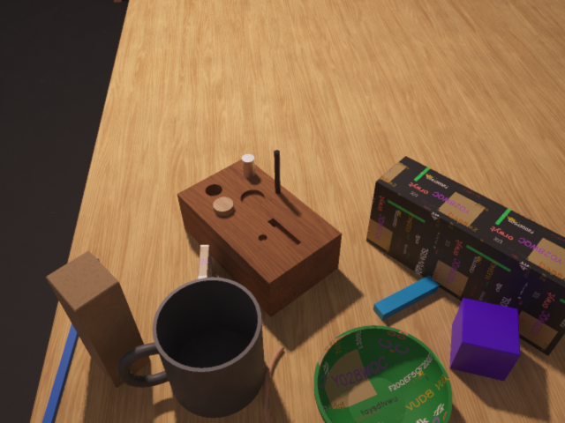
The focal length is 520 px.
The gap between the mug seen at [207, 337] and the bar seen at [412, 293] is 122 mm.
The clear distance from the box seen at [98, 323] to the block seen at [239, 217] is 117 mm.
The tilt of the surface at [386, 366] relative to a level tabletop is 33 degrees.
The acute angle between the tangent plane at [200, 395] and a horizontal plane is 90 degrees.
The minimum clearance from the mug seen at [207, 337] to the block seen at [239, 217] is 31 mm.
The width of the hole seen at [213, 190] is 19 mm.
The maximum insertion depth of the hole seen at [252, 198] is 5 mm.
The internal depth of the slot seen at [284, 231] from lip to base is 8 mm.
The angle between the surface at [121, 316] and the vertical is 0 degrees.
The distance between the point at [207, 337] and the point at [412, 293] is 211 mm.
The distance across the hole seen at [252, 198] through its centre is 26 mm.
